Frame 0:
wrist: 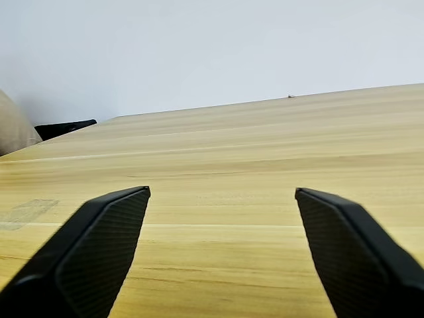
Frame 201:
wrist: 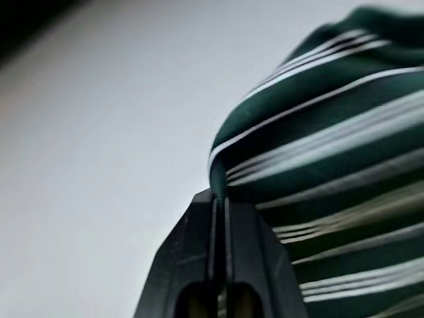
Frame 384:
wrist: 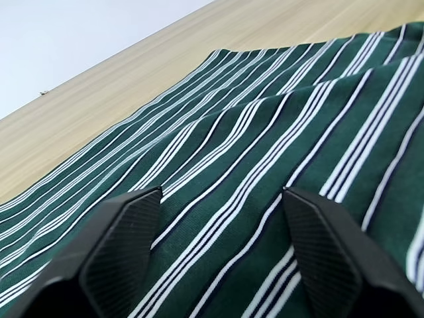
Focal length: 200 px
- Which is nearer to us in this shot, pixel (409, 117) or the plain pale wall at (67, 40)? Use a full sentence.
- In the comparison between pixel (409, 117) and the plain pale wall at (67, 40), the closer to the camera is pixel (409, 117).
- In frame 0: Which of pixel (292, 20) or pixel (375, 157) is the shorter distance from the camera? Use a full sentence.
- Between pixel (375, 157) and pixel (292, 20), the nearer to the camera turns out to be pixel (375, 157).
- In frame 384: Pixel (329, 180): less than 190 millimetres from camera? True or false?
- True.
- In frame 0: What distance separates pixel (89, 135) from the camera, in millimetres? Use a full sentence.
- The z-distance from the camera to pixel (89, 135) is 550 millimetres.
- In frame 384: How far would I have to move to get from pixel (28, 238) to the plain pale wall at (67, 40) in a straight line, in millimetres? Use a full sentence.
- The straight-line distance between pixel (28, 238) and the plain pale wall at (67, 40) is 578 millimetres.
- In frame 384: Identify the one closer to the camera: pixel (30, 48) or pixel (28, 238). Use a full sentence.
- From the camera's viewpoint, the closer of pixel (30, 48) and pixel (28, 238) is pixel (28, 238).
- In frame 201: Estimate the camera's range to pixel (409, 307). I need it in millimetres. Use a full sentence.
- The depth of pixel (409, 307) is 134 millimetres.
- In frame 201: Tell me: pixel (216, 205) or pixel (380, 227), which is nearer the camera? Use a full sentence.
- From the camera's viewpoint, the closer of pixel (216, 205) and pixel (380, 227) is pixel (216, 205).
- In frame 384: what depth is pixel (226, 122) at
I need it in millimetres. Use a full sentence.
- Pixel (226, 122) has a depth from the camera of 144 millimetres.
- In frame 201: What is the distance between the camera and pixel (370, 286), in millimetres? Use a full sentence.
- Pixel (370, 286) has a depth from the camera of 127 millimetres.
